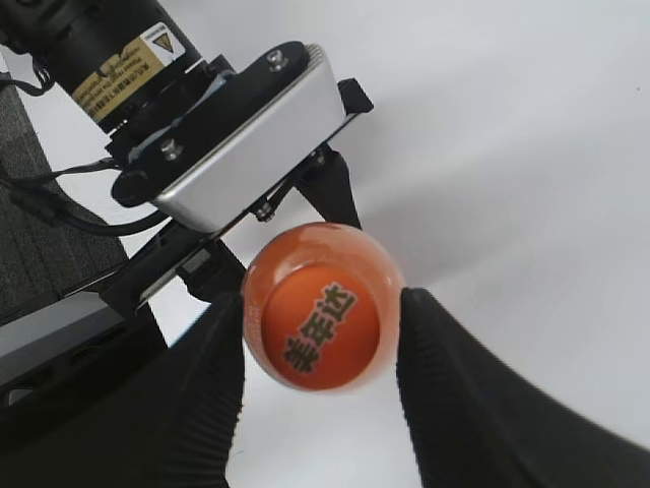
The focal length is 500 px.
Operator: Tell me how to nudge the arm so it's aiming right at the cap at pixel (320, 324).
Robot: Left by 0.1 cm, up by 0.4 cm.
